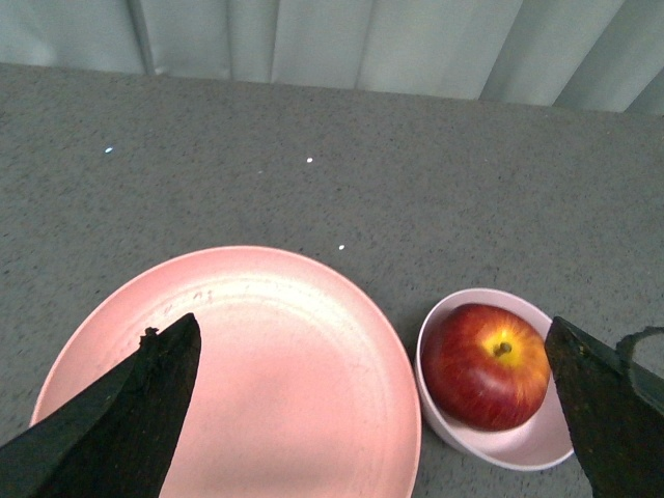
Query: If the bowl located at column 457, row 303 gets towed away from the middle of the image, which side goes last, left or right?
Result: Left
Query: If the gripper moved right, as seen from its wrist camera, would that carry it toward the apple located at column 487, row 365?
Result: Yes
Query: From which side should air be blown at the apple located at column 487, row 365 to move it toward the photo's middle, right or left?
Result: Right
